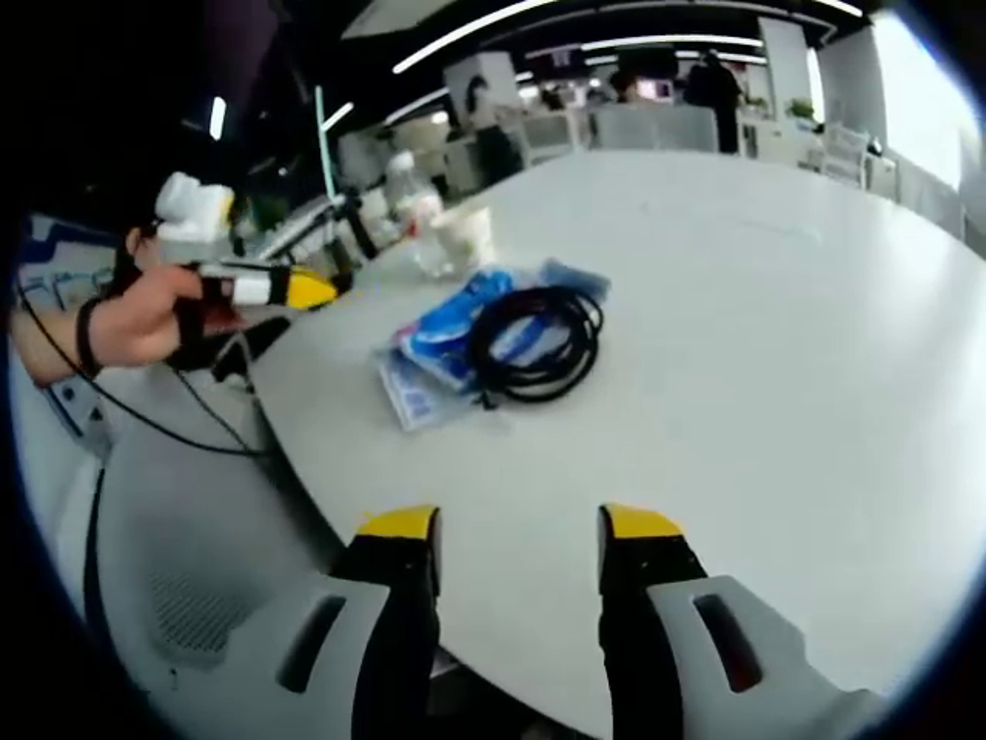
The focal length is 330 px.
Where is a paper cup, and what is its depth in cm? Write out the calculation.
Pixel: (464, 230)
Endpoints: (441, 248), (490, 227)
Span in pixels = sqrt((490 - 441)^2 + (248 - 227)^2) = 53 px
True span: about 6.1 cm
Depth = focal length * true span / span in pixels = 330 * 6.1 / 53 = 38.0 cm
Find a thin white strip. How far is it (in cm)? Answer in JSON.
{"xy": [439, 93], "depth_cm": 325.0}
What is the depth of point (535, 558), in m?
0.148
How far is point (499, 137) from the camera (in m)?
2.848
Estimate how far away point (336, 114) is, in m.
3.339
